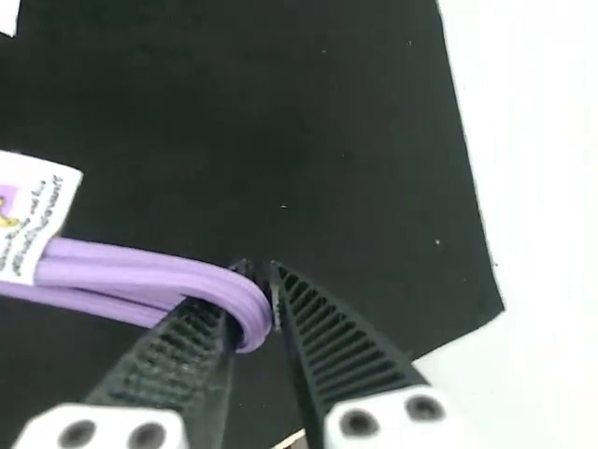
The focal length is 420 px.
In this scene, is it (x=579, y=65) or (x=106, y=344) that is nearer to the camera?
(x=106, y=344)

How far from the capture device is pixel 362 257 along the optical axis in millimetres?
350

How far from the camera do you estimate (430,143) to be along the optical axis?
39.4cm

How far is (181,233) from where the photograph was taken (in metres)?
0.281

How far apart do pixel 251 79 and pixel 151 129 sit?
0.084 meters

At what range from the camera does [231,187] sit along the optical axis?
299mm

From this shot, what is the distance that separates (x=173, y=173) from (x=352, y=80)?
0.565 feet

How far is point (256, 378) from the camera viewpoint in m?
0.311

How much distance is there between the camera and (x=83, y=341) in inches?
9.91

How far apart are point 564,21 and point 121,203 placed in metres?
0.511

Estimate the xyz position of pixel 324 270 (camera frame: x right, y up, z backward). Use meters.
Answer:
(0.025, -0.040, -0.333)

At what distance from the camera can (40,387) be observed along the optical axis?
9.52 inches

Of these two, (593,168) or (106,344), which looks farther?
(593,168)

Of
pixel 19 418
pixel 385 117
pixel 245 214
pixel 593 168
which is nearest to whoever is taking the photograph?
pixel 19 418

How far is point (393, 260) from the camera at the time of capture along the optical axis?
1.204 feet

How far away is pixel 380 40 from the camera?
1.217 feet

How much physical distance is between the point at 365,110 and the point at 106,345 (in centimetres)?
26.4

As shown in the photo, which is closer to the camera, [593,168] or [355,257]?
[355,257]

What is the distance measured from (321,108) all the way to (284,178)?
68 millimetres

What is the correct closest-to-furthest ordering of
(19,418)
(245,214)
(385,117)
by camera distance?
(19,418)
(245,214)
(385,117)

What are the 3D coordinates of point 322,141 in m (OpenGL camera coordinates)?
(0.024, 0.063, -0.338)

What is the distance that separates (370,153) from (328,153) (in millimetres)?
43

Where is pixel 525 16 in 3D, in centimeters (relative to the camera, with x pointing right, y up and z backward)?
(25.3, 22.1, -46.0)
